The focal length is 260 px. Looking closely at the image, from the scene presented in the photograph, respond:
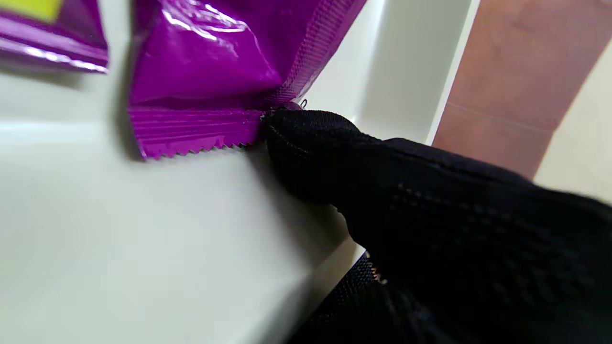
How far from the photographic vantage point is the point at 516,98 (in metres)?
0.556

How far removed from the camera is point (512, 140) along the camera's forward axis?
0.566 m

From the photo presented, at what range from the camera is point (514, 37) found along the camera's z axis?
549mm

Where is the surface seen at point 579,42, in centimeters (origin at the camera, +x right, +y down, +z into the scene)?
(52.8, -24.5, 47.5)

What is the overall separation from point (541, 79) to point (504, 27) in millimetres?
137

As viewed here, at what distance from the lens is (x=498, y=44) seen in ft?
1.853

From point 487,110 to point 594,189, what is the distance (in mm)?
251

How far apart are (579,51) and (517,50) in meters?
0.098

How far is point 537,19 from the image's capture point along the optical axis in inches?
20.43

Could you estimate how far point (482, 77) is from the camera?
1.916 feet

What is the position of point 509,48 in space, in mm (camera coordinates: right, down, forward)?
(459, -269, 555)

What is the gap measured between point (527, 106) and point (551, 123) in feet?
0.186

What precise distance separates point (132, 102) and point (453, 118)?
2.265 ft

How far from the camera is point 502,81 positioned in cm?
56.6

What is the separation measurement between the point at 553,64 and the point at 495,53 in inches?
4.15

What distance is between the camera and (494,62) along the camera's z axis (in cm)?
57.0

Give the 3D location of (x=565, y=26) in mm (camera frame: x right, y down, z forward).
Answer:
(513, -281, 485)

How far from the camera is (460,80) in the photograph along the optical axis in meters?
0.602
